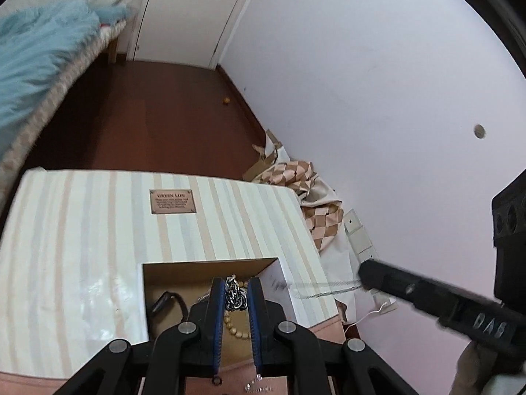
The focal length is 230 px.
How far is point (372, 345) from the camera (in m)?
0.71
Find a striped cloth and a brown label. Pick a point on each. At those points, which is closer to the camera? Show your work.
Striped cloth: pixel (86, 240), depth ~ 27.2 cm
Brown label: pixel (172, 200), depth ~ 36.5 cm
Comparison: 27.2 < 36.5
Closer to the camera: striped cloth
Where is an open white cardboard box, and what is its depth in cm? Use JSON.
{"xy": [278, 280], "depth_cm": 28.8}
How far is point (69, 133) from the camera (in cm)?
88.6
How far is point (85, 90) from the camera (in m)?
1.12
